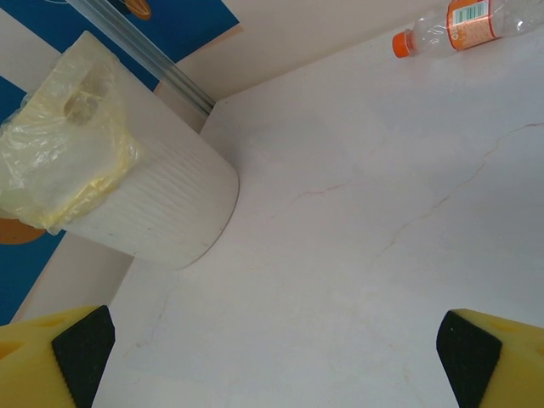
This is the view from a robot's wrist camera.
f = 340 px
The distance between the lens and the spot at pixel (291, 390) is 31.8 centimeters.
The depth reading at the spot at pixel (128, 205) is 43.1 centimeters.
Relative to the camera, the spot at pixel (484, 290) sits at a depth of 25.6 centimeters.
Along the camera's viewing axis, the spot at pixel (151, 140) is 41.7 centimeters out.
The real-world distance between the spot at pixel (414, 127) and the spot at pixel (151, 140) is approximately 31.7 centimeters.
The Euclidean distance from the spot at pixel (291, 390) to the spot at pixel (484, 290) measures 19.3 centimeters.
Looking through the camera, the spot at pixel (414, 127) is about 38.5 centimeters away.
